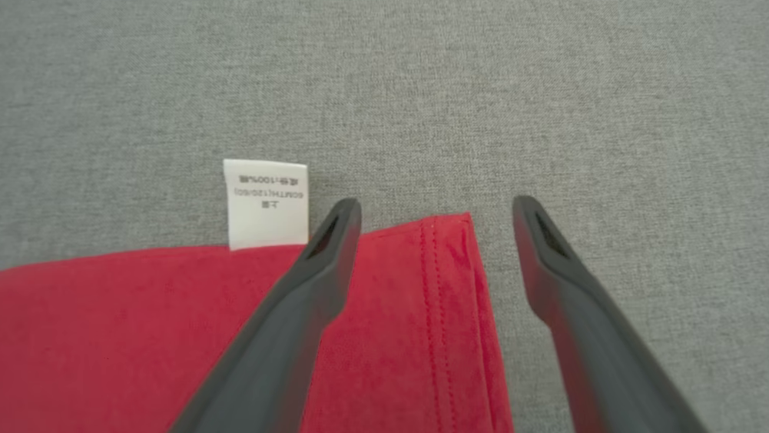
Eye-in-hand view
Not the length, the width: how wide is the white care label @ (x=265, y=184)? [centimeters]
2.6 centimeters
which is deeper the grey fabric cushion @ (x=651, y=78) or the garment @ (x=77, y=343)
the grey fabric cushion
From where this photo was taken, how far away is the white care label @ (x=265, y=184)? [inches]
5.1 inches
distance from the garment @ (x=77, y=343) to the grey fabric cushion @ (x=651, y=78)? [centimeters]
25.1 centimeters
